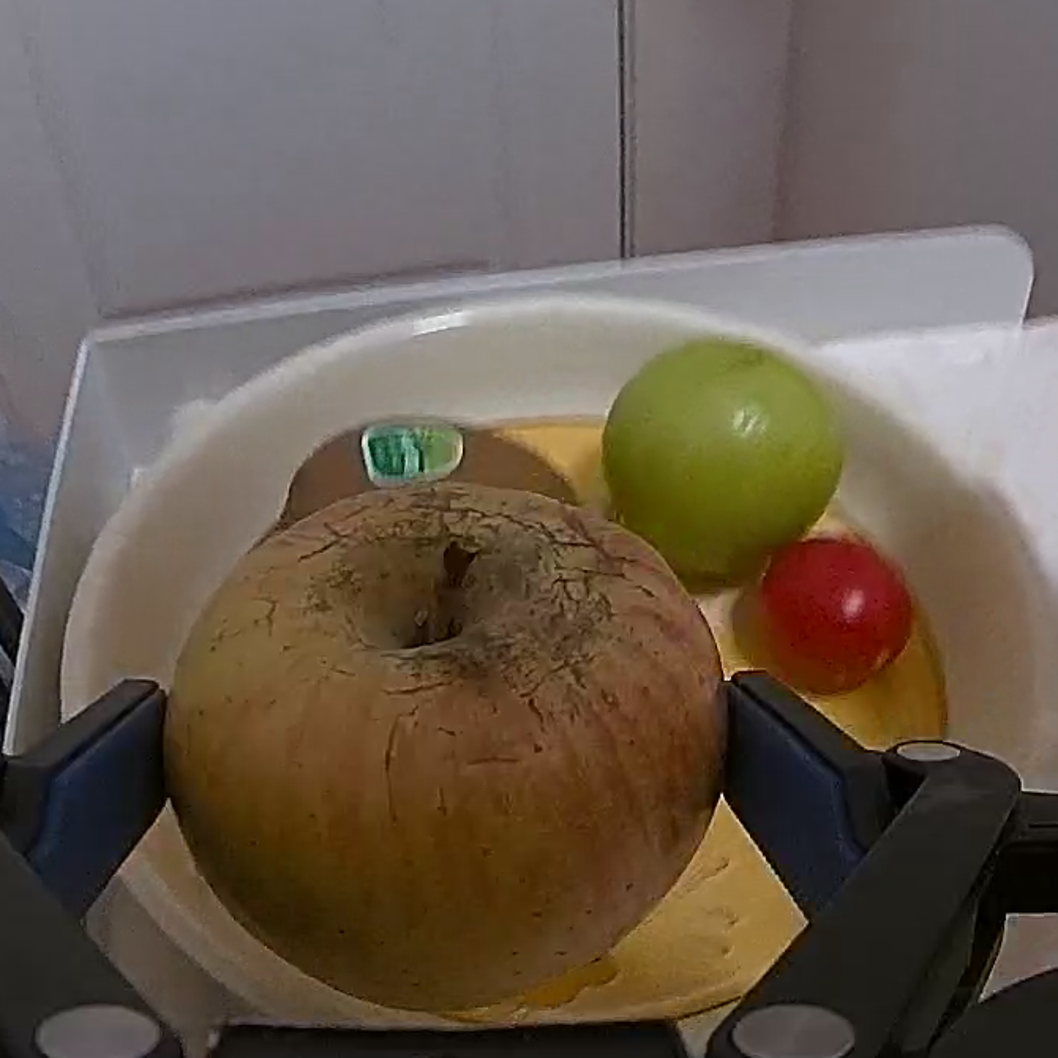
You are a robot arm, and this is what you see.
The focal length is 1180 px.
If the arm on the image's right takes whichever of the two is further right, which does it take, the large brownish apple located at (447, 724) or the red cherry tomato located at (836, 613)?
the red cherry tomato
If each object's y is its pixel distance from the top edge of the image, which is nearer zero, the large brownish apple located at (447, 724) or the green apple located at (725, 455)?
the green apple
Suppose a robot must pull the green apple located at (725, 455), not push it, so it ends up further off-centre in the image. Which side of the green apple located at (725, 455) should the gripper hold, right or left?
right
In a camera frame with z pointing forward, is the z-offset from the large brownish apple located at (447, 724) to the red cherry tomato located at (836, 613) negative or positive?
positive
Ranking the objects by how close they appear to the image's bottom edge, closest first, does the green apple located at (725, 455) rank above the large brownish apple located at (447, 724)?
no
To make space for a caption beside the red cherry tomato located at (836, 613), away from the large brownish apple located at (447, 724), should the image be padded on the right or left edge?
right
